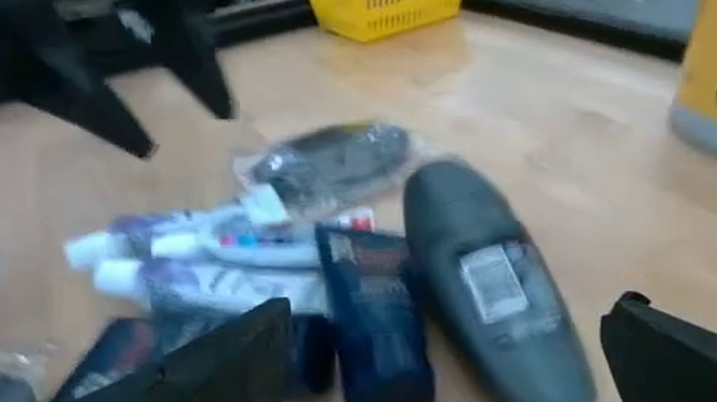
delta depth pixel [366, 61] vs pixel [188, 21]? Use a full sentence. Answer: From the viewpoint, pixel [366, 61] is farther than pixel [188, 21] by approximately 0.216 m.
Please tell me the depth of the spot at [496, 315] as seen from the camera. Use a full sentence. Answer: The distance between the camera and the spot at [496, 315] comes out to 0.163 m.
Pixel [329, 38] is it farther from camera than pixel [631, 245]? Reply YES or NO. Answer: YES
From the camera's point of view, which is nearer: pixel [258, 208] or pixel [360, 398]? Use a full sentence. Answer: The nearer to the camera, of pixel [258, 208] and pixel [360, 398], is pixel [360, 398].
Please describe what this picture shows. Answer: The picture shows a slightly blurred view of white and purple tubes, dark packages and dark grey elongated objects, one of them in clear wrapping, lying on a light wood-coloured surface, with dark gripper parts at the edges and a yellow basket in the background.
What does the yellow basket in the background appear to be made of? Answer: Plastic
